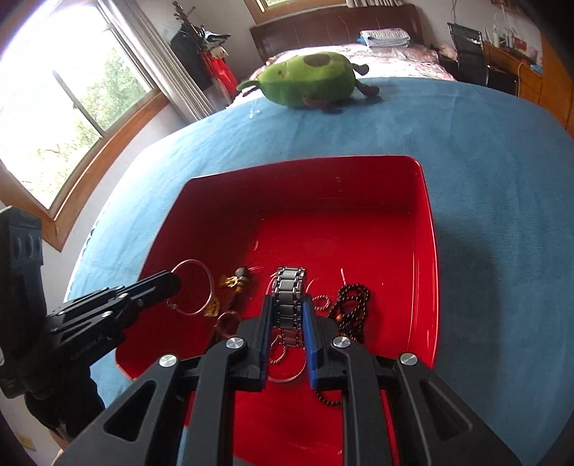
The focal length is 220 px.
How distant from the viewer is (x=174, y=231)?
0.751 ft

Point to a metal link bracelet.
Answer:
[288,287]

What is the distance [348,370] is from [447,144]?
0.299 meters

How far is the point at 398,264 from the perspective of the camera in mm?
175

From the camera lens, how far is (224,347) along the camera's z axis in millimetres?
75

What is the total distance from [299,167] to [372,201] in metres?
0.077

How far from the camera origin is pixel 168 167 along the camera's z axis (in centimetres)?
46.3

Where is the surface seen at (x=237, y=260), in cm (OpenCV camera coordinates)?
(-5.3, 1.7, 24.0)

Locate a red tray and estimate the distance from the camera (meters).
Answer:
[427, 251], 0.128 meters

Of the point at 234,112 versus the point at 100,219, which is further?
the point at 100,219

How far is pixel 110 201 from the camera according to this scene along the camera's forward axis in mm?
566

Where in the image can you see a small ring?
[227,323]

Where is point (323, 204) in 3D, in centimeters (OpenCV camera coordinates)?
(3.9, -4.1, 22.3)

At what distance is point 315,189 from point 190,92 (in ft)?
6.485

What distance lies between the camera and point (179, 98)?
1.395m

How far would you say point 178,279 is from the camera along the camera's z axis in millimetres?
160

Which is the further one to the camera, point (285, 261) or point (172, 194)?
point (172, 194)

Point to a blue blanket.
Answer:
[484,179]

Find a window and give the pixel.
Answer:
(64, 108)

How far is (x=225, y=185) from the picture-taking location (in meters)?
0.233

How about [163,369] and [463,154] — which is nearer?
[163,369]

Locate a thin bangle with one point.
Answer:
(191, 287)

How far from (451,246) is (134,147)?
179.7cm
